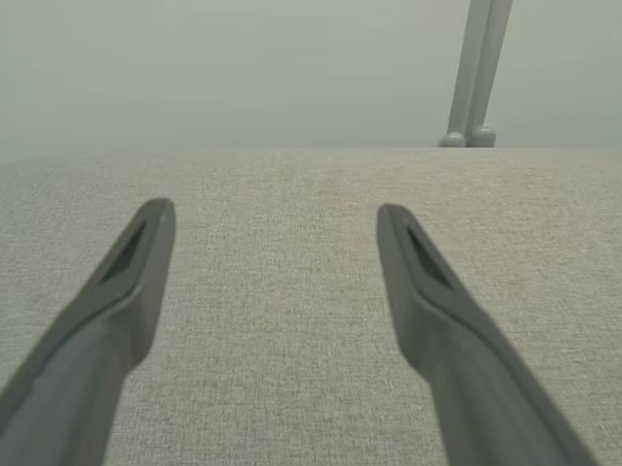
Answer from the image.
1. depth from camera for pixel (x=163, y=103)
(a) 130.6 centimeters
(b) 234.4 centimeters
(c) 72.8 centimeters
(c) 72.8 centimeters
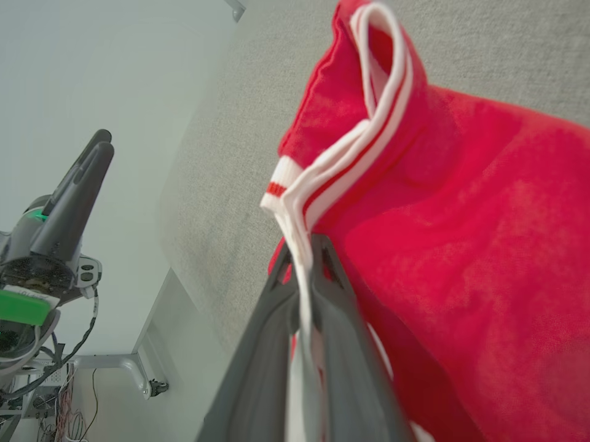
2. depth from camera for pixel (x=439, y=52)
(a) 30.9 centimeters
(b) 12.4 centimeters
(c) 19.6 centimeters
(c) 19.6 centimeters
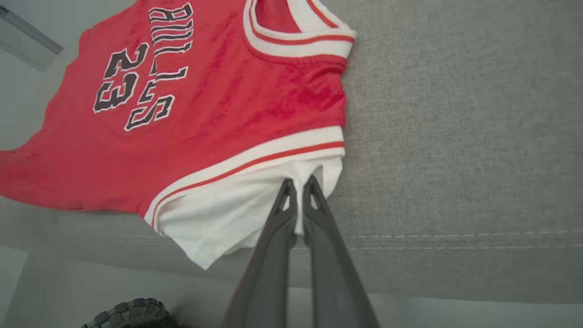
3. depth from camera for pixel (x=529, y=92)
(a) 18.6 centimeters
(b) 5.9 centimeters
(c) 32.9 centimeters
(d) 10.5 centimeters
(d) 10.5 centimeters
